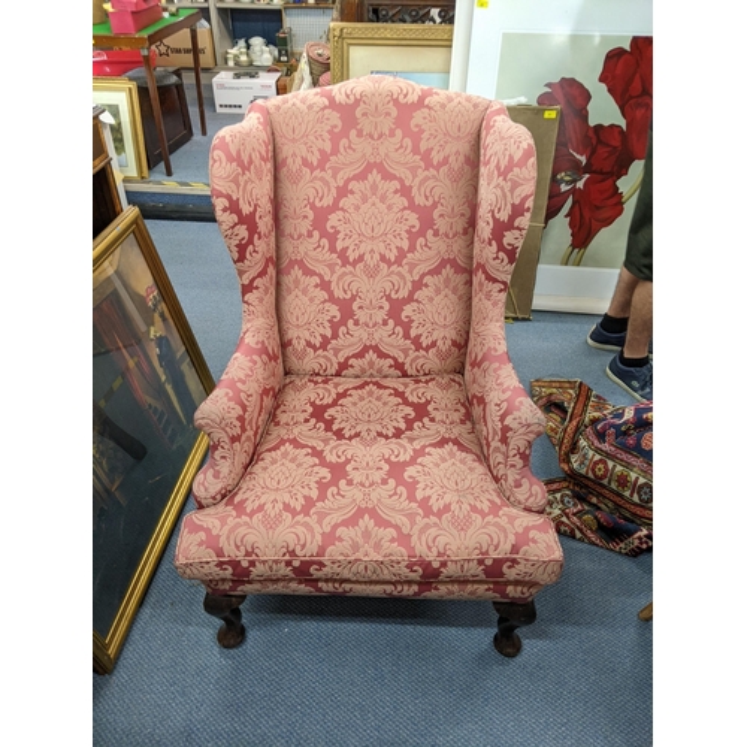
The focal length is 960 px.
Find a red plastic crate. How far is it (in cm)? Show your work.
Location: (118, 62)
Endpoints: (93, 64), (157, 56)
Size in pixels = √((157 − 93)² + (64 − 56)²) = 64 px
Physical size ≈ 24.2 cm
Depth = focal length × physical size ÷ size in pixels = 960 × 24.2 ÷ 64 = 363.0 cm
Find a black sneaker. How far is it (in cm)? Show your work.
Location: (610, 339)
Endpoints: (587, 335), (652, 350)
Size in pixels = √((652 − 587)² + (350 − 335)²) = 67 px
Physical size ≈ 19.6 cm
Depth = focal length × physical size ÷ size in pixels = 960 × 19.6 ÷ 67 = 280.8 cm
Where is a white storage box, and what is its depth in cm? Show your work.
Location: (242, 90)
Endpoints: (214, 96), (277, 82)
Size in pixels = √((277 − 214)² + (96 − 82)²) = 65 px
Physical size ≈ 27.2 cm
Depth = focal length × physical size ÷ size in pixels = 960 × 27.2 ÷ 65 = 401.7 cm
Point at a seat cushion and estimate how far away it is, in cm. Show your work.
Location: (369, 501)
Endpoints: (187, 516), (552, 525)
Size in pixels = √((552 − 187)² + (525 − 516)²) = 365 px
Physical size ≈ 73.7 cm
Depth = focal length × physical size ÷ size in pixels = 960 × 73.7 ÷ 365 = 193.8 cm
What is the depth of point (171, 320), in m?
2.43
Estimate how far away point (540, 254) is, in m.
2.96
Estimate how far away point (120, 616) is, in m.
2.11
